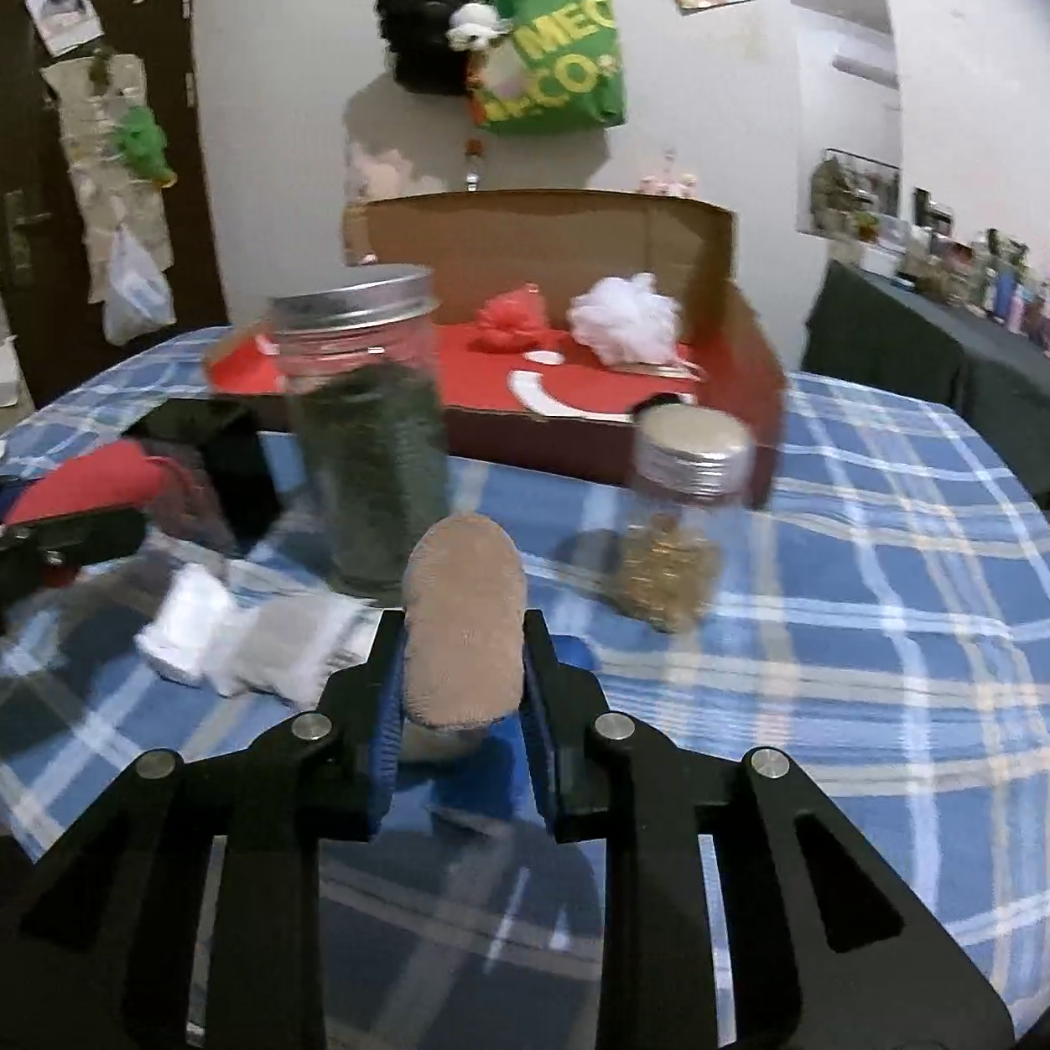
the tan round sponge how wide
A: 1.2 cm
B: 2.3 cm
C: 4.6 cm
B
Checking: how far is the fluffy white toy near (622,321) from my camera right now?
A: 121.2 cm
B: 67.4 cm
C: 37.5 cm
C
Range to the tan round sponge?
A: 18.6 cm
B: 10.7 cm
B
